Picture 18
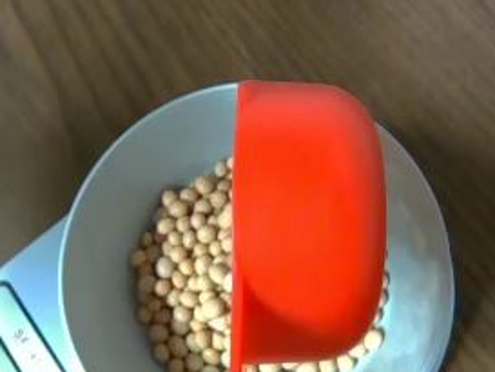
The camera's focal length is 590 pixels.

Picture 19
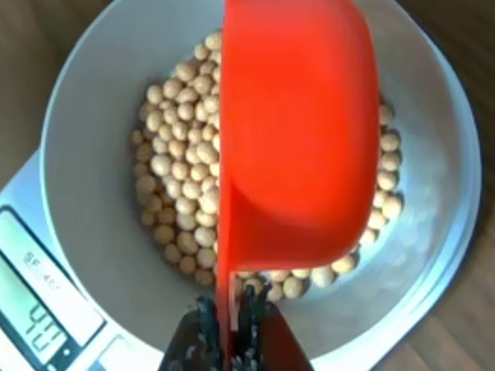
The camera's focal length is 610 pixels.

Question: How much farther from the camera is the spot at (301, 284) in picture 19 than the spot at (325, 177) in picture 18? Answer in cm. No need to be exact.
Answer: 11 centimetres

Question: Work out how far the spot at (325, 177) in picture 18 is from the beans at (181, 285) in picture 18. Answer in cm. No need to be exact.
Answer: 13 centimetres

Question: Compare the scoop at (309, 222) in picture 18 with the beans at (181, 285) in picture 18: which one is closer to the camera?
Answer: The scoop

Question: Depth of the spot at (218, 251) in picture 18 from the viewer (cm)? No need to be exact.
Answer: 21 centimetres

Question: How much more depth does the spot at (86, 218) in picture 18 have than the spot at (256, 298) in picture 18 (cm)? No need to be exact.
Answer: 10 centimetres

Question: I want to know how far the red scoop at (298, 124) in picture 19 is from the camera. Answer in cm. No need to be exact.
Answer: 9 centimetres

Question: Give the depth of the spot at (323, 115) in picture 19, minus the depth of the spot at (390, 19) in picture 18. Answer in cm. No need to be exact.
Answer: -19 centimetres

